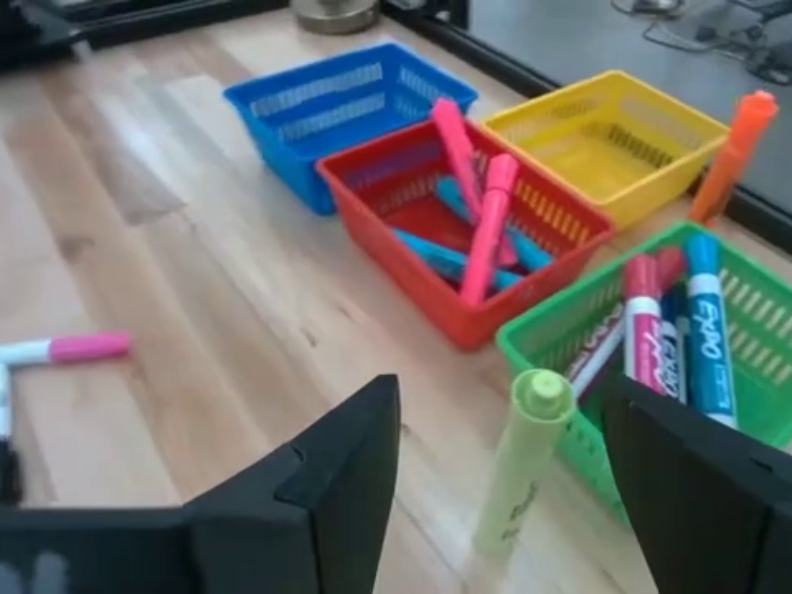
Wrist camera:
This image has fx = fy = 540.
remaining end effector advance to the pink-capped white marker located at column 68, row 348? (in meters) 0.159 m
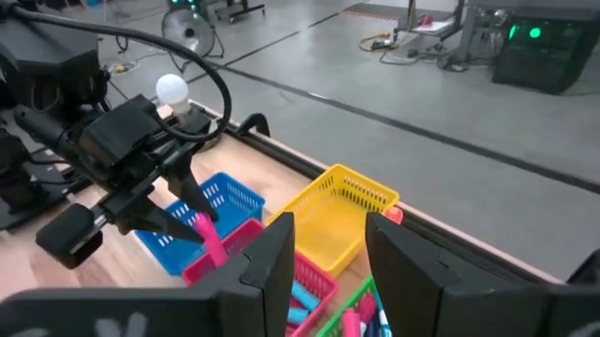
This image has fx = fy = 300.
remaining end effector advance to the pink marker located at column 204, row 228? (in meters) 0.159 m
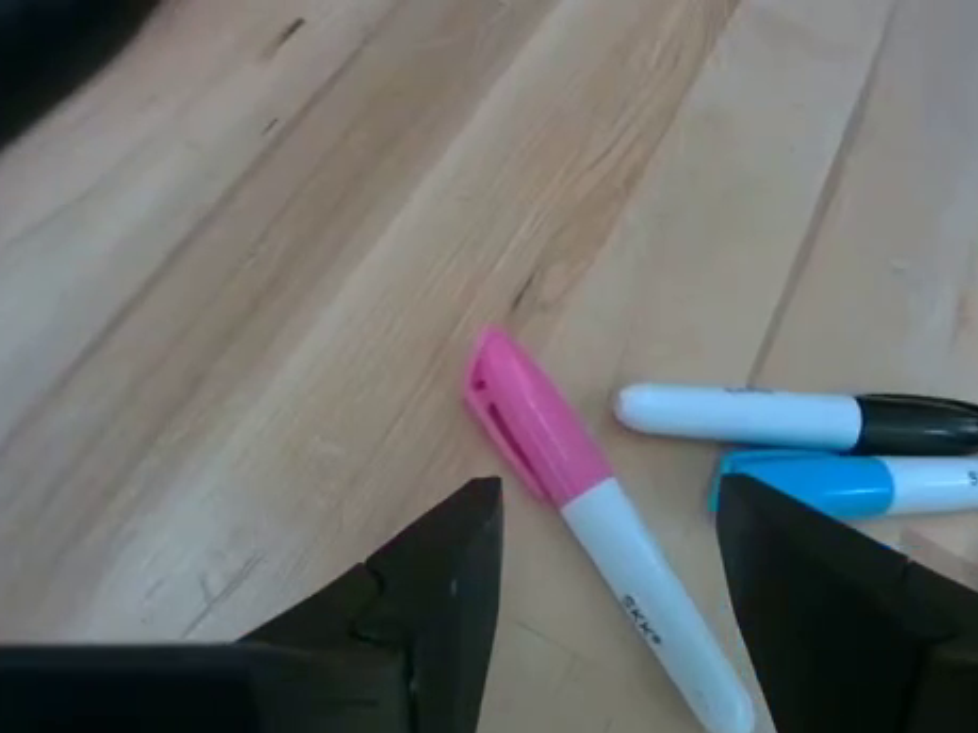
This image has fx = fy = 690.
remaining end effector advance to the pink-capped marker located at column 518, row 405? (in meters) 0.028 m
